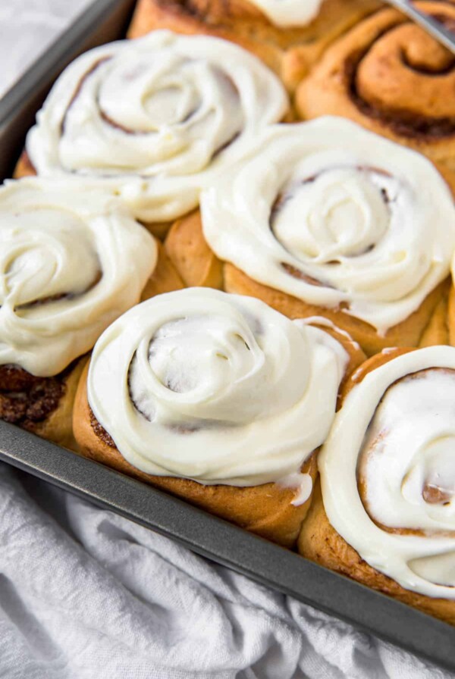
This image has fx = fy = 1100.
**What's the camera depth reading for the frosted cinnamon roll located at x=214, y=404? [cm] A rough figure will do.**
33

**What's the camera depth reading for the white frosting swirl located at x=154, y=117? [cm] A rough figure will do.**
41

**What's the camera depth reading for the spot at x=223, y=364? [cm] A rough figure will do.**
34

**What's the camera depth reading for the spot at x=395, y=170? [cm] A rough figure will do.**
40

